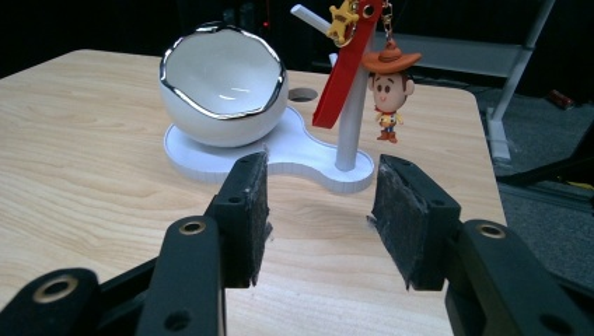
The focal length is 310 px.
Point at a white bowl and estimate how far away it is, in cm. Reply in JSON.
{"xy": [223, 86], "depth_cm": 36.8}
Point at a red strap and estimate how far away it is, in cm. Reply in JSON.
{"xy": [339, 83], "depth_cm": 22.8}
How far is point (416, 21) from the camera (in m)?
1.667
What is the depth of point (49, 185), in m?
0.322
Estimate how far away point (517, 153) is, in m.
1.356
